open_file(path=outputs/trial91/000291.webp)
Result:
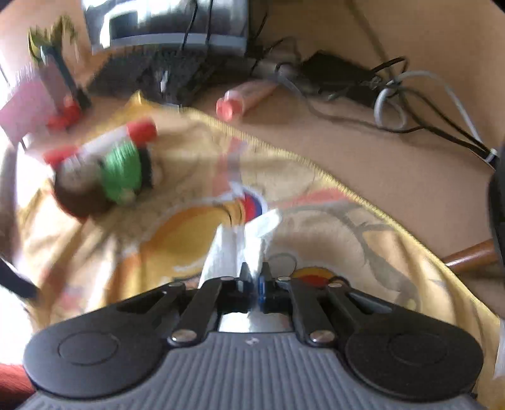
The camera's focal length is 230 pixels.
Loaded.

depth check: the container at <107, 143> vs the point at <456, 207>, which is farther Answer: The more distant is the container at <107, 143>.
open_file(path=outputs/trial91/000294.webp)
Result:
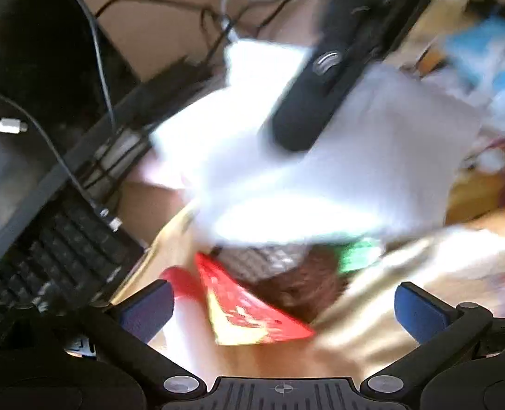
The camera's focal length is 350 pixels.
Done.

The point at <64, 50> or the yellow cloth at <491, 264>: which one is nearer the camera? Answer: The yellow cloth at <491, 264> is closer.
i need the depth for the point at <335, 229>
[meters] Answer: Estimated at 0.132 m.
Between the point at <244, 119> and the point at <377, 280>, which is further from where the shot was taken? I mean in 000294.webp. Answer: the point at <377, 280>
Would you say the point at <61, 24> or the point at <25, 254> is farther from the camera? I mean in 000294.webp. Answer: Farther: the point at <25, 254>
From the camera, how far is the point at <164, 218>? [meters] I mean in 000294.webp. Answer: About 0.312 m.
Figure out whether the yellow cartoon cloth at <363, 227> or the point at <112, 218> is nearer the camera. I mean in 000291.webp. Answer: It's the yellow cartoon cloth at <363, 227>.
